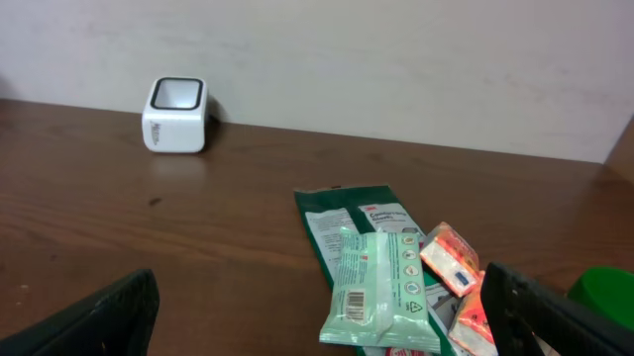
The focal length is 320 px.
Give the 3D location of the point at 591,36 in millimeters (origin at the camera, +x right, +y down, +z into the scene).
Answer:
(446, -226, 512)

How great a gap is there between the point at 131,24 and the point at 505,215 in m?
0.658

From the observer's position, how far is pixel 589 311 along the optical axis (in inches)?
2.56

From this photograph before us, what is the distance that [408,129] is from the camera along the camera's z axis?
1.998ft

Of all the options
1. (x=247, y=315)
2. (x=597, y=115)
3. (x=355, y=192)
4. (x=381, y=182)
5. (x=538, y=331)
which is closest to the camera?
(x=538, y=331)

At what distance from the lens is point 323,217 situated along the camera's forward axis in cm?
38.0

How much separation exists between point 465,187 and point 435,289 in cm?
24.6

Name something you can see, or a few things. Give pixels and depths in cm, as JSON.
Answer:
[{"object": "pale green wipes pack", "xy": [381, 291], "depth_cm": 25.8}, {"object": "white barcode scanner", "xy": [175, 113], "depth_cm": 47.2}]

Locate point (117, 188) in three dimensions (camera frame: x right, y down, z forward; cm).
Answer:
(-24.8, 1.5, 40.3)

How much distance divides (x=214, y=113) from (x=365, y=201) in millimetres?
358

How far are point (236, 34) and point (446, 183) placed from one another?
42.1 cm

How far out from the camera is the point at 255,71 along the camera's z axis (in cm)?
57.0

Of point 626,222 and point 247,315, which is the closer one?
point 247,315

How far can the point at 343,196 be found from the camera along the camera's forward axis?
0.419 metres

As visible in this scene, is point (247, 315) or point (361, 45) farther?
point (361, 45)

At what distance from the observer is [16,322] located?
246 millimetres

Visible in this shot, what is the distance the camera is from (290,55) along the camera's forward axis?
1.813 feet

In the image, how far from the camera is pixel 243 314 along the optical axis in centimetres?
27.1
